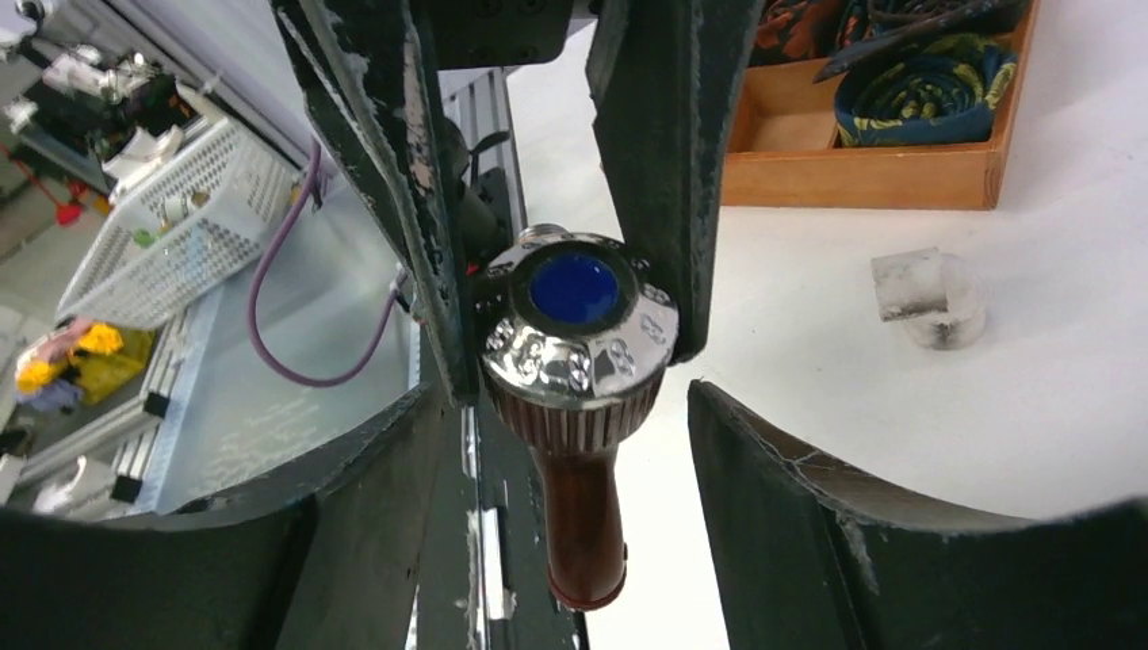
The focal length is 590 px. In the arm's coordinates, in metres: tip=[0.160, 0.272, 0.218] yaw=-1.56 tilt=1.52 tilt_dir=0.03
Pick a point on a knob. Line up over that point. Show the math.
Knob: at (576, 314)
Spot straight below the gripper: (564, 392)
Offset right in the image ~ 0.025 m
Offset up in the image ~ -0.012 m, after correcting for the viewing angle (in raw pixels, the point is above the landing spot)
Image right, in the arm's axes = (cos(yaw), sin(yaw)) = (cos(-1.56), sin(-1.56)) = (0.011, -1.000)
Image up, in the arm's axes = (-sin(yaw), cos(yaw)) = (1.000, 0.011)
Move = offset right * image right + offset up * image up = 0.025 * (0.011, -1.000) + (-0.012) * (1.000, 0.011) = (-0.012, -0.025) m
New position = tip + move = (0.160, 0.272) + (-0.012, -0.025) = (0.148, 0.247) m
Length of the move = sqrt((-0.012)**2 + (-0.025)**2) = 0.028 m
Already lined up (within 0.02 m)? 0.028 >= 0.02, so no
